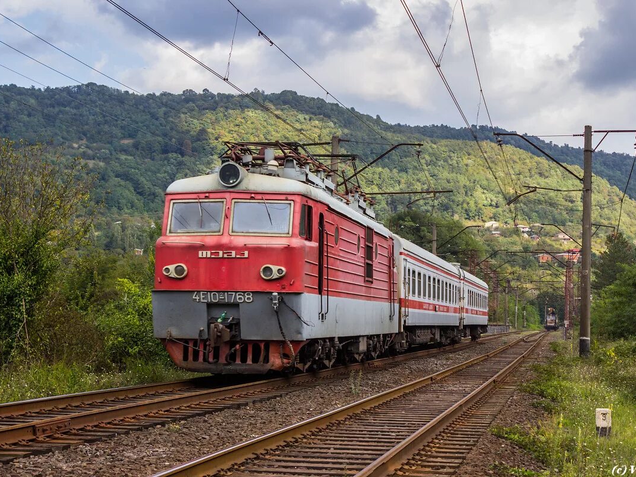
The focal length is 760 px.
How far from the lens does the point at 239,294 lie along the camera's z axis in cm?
1277

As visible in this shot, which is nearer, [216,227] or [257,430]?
[257,430]

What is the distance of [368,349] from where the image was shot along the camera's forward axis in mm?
18976

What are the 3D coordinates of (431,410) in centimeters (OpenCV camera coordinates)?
(169, 256, 1129)

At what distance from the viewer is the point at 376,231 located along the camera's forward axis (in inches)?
735

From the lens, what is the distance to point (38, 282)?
48.2 ft

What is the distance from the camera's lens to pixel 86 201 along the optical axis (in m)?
21.3

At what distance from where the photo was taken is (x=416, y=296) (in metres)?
23.7

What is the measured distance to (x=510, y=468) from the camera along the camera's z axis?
721cm

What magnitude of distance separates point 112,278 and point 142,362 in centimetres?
3377

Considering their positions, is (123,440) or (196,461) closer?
(196,461)

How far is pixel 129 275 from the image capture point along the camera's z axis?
88.9 ft

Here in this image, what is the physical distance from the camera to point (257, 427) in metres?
9.26

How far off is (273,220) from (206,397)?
3356mm

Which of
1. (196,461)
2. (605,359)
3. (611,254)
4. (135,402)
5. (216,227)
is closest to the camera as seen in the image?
(196,461)

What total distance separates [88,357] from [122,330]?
1389mm

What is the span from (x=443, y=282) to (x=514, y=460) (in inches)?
891

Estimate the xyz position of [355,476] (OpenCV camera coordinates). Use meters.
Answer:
(0.31, 1.98, 6.31)

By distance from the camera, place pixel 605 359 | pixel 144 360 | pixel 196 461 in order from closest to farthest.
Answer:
1. pixel 196 461
2. pixel 144 360
3. pixel 605 359

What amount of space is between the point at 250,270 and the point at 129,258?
50.4 metres

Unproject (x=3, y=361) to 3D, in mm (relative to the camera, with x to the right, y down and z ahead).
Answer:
(-5694, 2231, 13804)

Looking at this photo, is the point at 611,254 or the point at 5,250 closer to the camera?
the point at 5,250

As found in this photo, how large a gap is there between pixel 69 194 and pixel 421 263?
1136 centimetres
